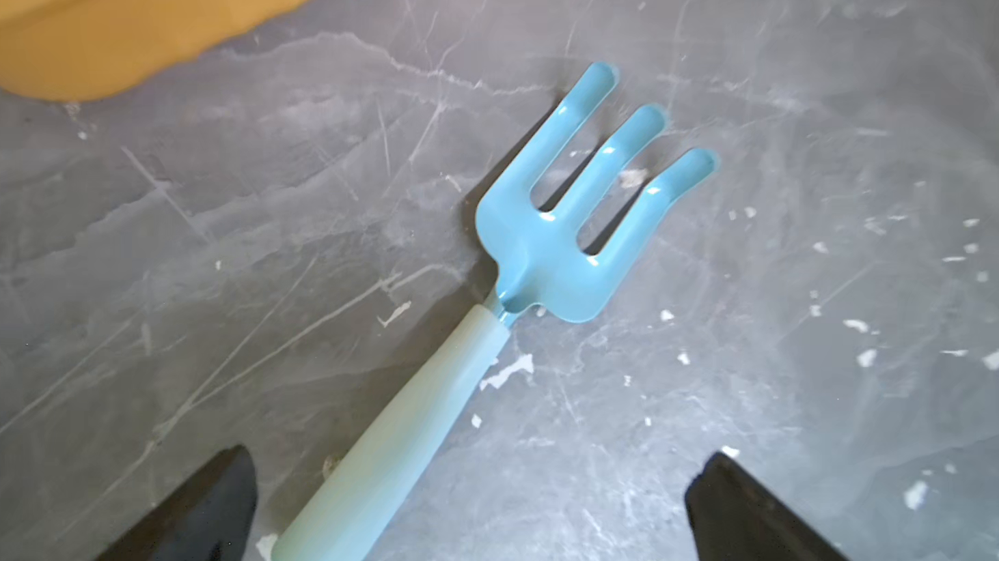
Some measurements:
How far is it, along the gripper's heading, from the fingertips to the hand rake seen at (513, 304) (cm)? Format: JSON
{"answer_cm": 8.7}
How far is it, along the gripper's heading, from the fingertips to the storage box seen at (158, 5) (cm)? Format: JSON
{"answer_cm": 10.1}
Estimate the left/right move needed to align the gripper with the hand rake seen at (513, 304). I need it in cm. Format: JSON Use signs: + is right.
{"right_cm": 2.0}
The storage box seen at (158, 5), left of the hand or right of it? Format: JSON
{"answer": "left"}
